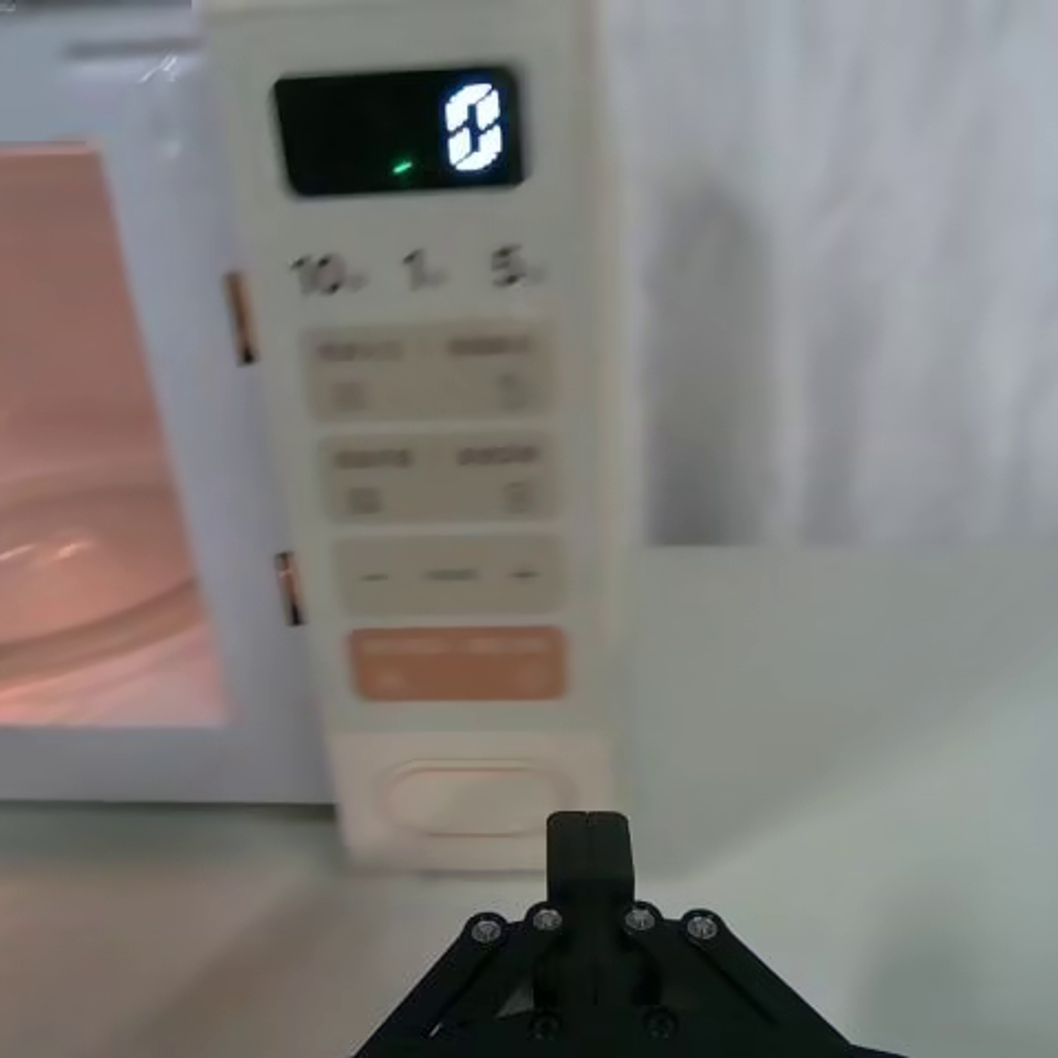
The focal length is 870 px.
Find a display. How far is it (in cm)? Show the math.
Location: (395, 131)
Endpoints: (279, 139), (521, 124)
Apparent size = sqrt((521 - 279)**2 + (139 - 124)**2) = 242 px
Physical size ~ 5.1 cm
Depth = focal length * physical size / apparent size = 870 * 5.1 / 242 = 18.3 cm
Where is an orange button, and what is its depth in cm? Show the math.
Location: (457, 664)
Endpoints: (351, 664), (565, 664)
Apparent size = 565 - 351 = 214 px
Physical size ~ 5.8 cm
Depth = focal length * physical size / apparent size = 870 * 5.8 / 214 = 23.6 cm
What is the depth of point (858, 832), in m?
0.291
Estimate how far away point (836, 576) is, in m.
0.453
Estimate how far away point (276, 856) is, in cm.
28.9
